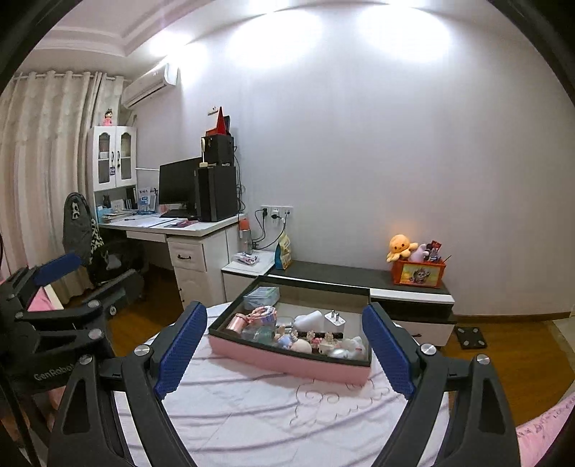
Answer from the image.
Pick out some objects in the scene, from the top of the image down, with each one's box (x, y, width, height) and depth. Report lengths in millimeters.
white air conditioner: [121, 63, 57, 45], 1374 mm
black computer tower: [203, 134, 31, 31], 1287 mm
black computer monitor: [158, 157, 44, 59], 1611 mm
black computer tower: [195, 166, 43, 56], 1362 mm
yellow snack bag: [275, 232, 17, 38], 1453 mm
orange octopus plush toy: [387, 234, 31, 29], 1180 mm
orange storage box: [391, 260, 55, 28], 1122 mm
pink storage box: [208, 276, 163, 110], 297 mm
clear plastic box: [243, 286, 37, 25], 478 mm
white power adapter: [324, 310, 22, 23], 374 mm

